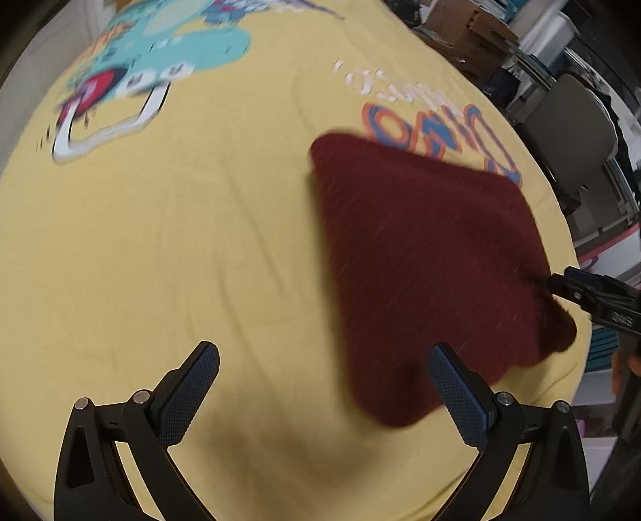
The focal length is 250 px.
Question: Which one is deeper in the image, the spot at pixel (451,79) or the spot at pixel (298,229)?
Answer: spot at pixel (451,79)

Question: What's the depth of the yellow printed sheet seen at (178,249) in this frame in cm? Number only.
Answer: 20.0

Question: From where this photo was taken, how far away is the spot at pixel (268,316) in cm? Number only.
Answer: 19.7

